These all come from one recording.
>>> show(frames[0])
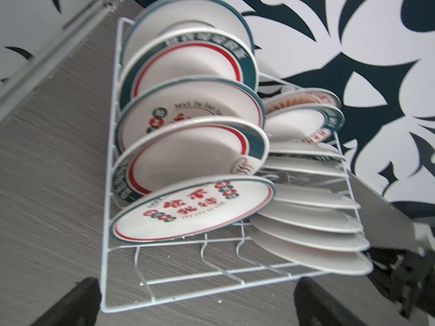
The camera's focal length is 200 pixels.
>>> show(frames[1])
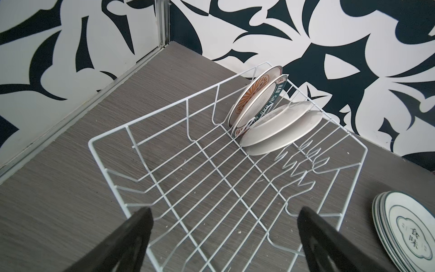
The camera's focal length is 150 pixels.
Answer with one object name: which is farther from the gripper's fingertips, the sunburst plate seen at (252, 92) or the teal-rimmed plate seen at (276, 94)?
teal-rimmed plate

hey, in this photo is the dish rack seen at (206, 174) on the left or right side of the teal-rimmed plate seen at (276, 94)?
left

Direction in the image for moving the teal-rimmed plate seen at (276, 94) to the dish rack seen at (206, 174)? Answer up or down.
down

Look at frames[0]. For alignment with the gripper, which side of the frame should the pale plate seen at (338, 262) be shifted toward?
left

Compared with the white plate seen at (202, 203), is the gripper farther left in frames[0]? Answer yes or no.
yes

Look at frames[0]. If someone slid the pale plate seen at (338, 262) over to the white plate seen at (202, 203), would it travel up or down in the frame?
up

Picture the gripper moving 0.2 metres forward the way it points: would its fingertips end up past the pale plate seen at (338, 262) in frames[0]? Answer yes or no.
yes

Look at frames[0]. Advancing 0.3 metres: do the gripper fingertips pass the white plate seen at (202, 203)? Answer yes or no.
yes

